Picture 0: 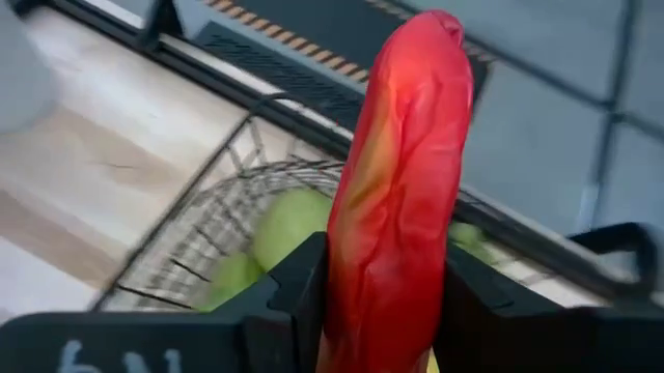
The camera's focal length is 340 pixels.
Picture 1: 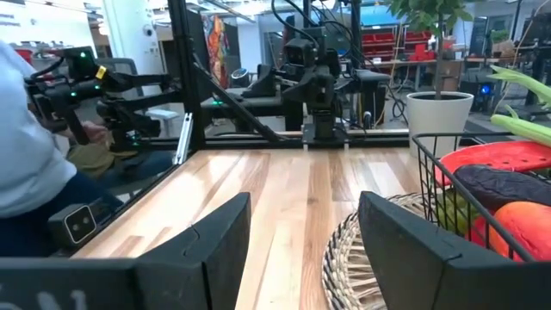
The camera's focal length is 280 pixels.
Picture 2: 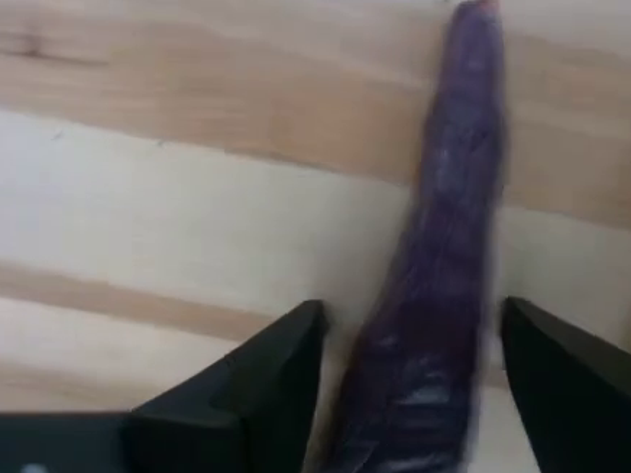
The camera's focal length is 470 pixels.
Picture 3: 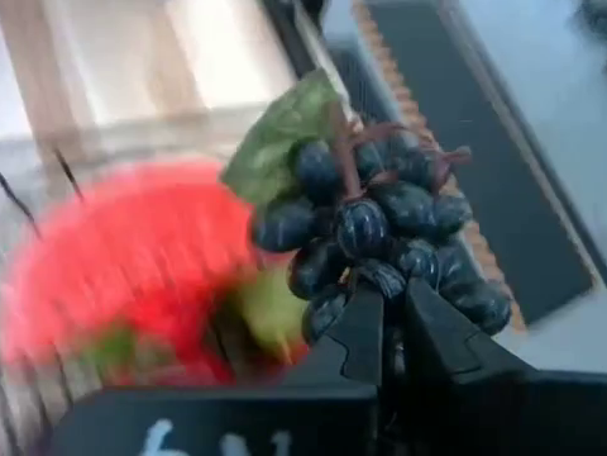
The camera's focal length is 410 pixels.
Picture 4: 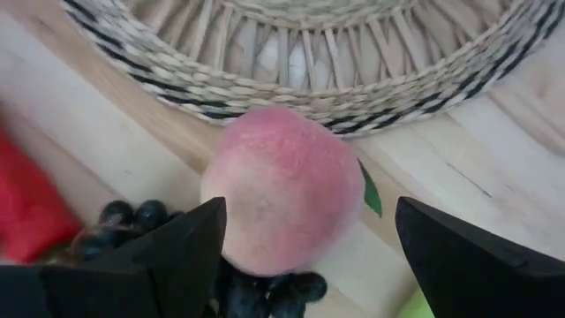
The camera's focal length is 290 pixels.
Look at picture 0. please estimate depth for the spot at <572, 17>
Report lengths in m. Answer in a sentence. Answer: The depth is 1.79 meters.
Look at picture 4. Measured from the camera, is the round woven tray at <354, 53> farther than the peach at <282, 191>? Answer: Yep.
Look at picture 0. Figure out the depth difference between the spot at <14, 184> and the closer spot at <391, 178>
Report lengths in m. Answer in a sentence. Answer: It's 0.24 meters deeper.
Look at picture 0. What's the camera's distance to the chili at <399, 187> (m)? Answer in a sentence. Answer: It's 0.08 meters away.
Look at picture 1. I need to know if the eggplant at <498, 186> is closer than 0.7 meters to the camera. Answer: Yep.
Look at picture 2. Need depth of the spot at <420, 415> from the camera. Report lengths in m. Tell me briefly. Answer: 0.10 meters from the camera.
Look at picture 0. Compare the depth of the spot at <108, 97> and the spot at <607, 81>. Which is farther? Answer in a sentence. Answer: The spot at <607, 81> is the more distant one.
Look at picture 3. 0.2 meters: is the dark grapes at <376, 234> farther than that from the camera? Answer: Nope.
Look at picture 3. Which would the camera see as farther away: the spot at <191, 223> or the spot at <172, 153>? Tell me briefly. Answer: Farther: the spot at <172, 153>
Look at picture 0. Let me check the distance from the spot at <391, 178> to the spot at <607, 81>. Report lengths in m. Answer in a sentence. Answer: I get 2.11 meters.
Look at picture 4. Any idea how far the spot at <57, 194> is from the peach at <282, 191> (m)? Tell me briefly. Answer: Approximately 0.14 meters.
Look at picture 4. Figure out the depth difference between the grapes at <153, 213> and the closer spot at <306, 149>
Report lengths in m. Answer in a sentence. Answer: The grapes at <153, 213> sit 0.03 meters further back.
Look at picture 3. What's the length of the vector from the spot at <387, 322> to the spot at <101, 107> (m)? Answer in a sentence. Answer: They're about 0.36 meters apart.
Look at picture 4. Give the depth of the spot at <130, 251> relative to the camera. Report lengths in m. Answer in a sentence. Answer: It's 0.06 meters away.
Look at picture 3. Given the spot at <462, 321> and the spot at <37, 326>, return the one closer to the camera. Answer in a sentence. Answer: That's the spot at <462, 321>.
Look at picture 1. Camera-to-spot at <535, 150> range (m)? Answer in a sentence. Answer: That's 0.34 meters.
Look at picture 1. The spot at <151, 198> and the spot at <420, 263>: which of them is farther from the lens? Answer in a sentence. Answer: It's the spot at <151, 198>.
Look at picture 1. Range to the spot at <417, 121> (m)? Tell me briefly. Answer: 0.62 meters.
